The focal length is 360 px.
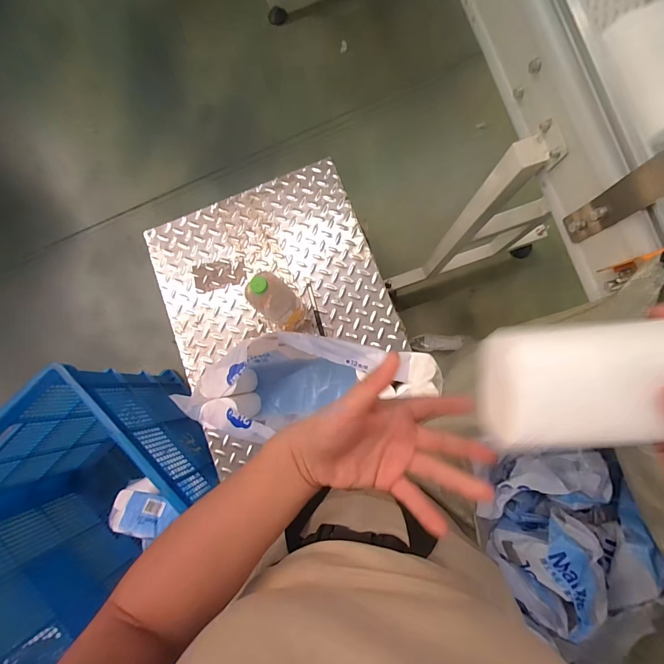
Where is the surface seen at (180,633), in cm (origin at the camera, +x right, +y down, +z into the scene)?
(-10.5, 20.9, 24.6)

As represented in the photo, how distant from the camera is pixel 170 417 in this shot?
3.380 feet

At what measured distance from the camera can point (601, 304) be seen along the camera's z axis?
39.2 cm

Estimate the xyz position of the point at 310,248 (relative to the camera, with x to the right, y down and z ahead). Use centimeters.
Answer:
(-5.0, -19.8, 84.0)

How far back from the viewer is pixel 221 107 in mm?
1500

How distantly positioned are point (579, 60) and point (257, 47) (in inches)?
60.44

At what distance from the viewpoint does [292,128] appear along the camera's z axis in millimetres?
1479

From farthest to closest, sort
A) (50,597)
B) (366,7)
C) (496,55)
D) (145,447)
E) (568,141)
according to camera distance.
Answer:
(366,7) > (50,597) > (145,447) > (496,55) > (568,141)

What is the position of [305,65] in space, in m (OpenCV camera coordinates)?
(-0.112, -1.126, 1.502)

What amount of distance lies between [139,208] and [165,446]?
3.231 feet

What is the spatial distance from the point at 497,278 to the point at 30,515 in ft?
5.448

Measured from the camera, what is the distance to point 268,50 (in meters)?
1.498

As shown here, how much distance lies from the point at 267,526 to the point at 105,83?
1.962m

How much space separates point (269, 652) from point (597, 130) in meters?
0.566

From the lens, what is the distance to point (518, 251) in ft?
4.084

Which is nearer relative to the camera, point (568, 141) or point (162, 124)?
point (568, 141)

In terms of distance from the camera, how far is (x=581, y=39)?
1.283ft

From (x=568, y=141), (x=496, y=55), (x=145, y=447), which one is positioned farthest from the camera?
(x=145, y=447)

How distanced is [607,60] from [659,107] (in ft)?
0.243

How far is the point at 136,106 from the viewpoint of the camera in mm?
1521

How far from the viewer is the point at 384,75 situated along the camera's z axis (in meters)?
1.391

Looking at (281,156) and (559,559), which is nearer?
(559,559)

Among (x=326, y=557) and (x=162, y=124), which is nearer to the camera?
(x=326, y=557)
